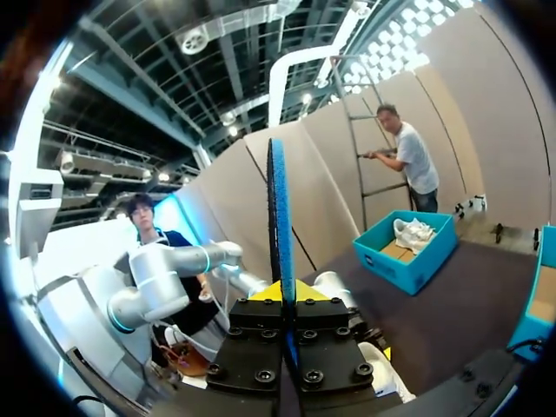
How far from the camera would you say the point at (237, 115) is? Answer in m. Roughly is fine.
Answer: approximately 5.06 m
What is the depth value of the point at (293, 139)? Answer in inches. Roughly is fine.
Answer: approximately 74 in
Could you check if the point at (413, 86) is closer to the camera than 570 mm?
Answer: no
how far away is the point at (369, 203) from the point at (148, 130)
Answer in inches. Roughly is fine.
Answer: approximately 217 in
